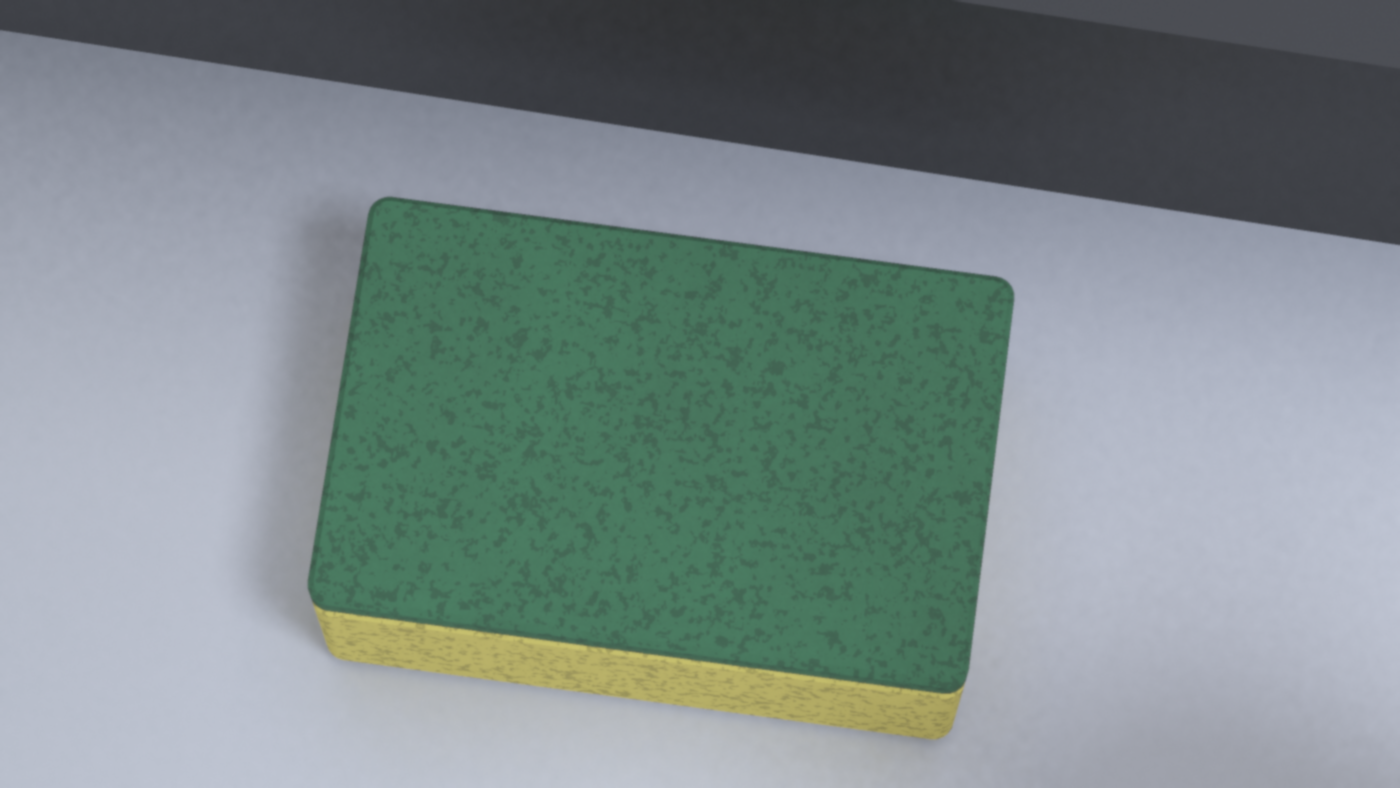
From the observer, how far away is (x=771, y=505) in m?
0.65

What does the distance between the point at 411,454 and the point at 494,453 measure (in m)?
0.01

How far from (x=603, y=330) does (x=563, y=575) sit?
3.7 cm

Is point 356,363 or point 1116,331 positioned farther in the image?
point 1116,331

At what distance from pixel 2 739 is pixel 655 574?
0.351 ft

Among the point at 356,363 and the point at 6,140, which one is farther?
the point at 6,140

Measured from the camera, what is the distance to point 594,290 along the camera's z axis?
655 millimetres

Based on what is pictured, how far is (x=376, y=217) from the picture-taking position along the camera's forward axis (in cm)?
65.8

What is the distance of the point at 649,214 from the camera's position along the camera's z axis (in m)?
0.70

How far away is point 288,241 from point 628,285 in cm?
6.9

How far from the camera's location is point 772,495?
64.7 centimetres

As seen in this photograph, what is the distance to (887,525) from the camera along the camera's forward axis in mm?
646

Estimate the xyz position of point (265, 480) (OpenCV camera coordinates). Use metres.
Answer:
(-0.066, 0.013, 0.688)

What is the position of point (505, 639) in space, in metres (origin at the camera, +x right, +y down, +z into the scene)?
(-0.028, 0.035, 0.649)

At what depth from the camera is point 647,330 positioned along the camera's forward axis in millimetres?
653

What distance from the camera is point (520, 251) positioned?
657 mm

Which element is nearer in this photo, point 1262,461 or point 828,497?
point 828,497
